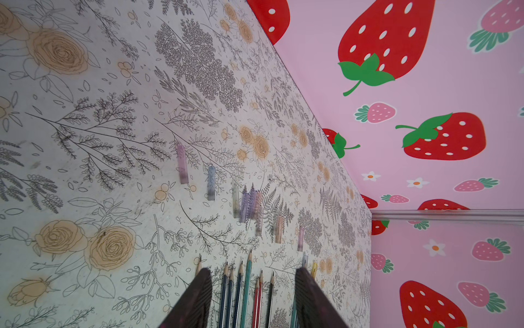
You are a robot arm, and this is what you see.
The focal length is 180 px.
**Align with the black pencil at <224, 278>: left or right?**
left

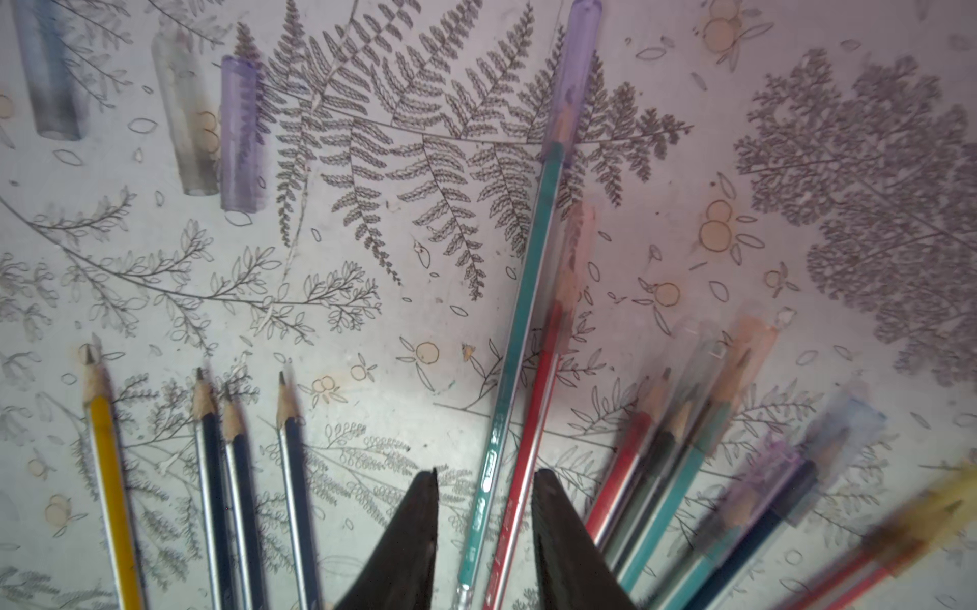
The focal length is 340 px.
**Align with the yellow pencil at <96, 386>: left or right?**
left

